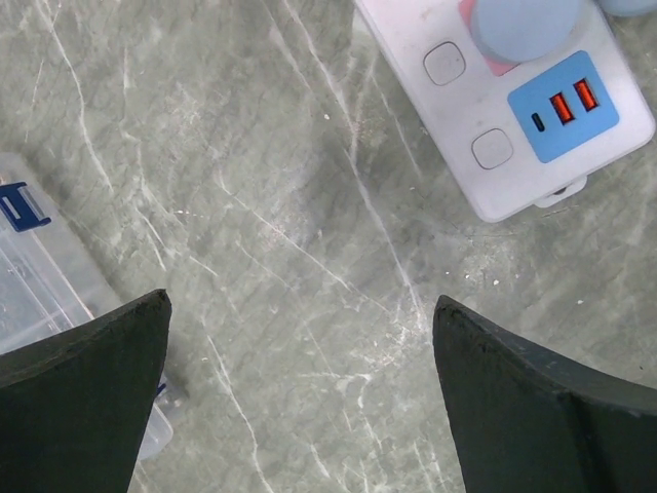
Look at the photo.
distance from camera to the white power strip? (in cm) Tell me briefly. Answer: Roughly 19.1 centimetres from the viewpoint.
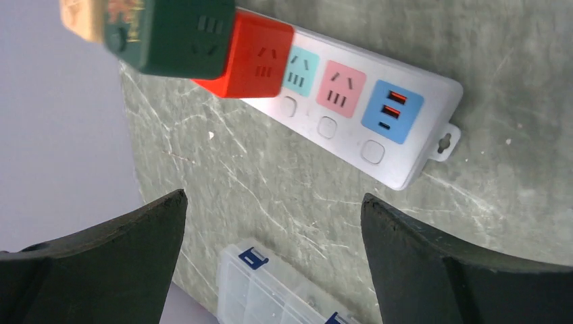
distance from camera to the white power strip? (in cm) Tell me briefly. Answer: Roughly 20.6 centimetres from the viewpoint.
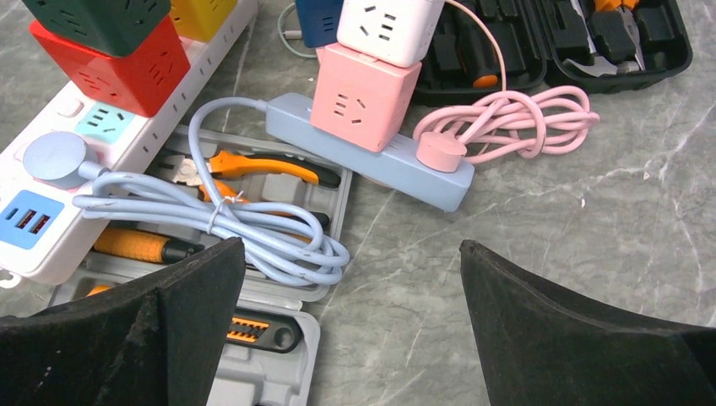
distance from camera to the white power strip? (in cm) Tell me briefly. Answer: Roughly 22.9 centimetres from the viewpoint.
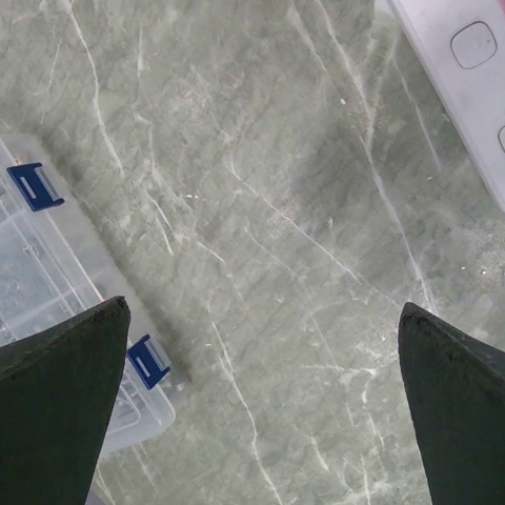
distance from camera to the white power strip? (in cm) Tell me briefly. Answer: Roughly 18.0 centimetres from the viewpoint.
